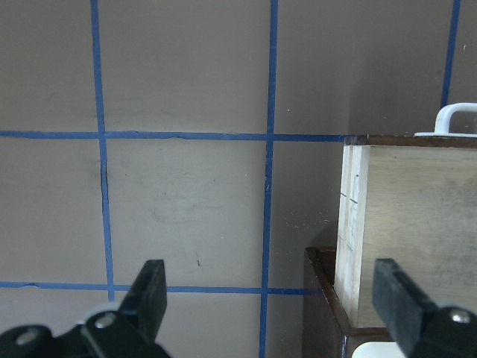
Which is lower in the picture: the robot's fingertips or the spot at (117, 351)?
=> the spot at (117, 351)
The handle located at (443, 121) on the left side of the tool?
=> nope
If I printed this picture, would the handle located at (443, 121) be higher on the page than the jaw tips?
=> yep
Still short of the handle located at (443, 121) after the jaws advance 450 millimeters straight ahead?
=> nope
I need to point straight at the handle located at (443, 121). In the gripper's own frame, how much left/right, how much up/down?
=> right: 224 millimeters / up: 52 millimeters
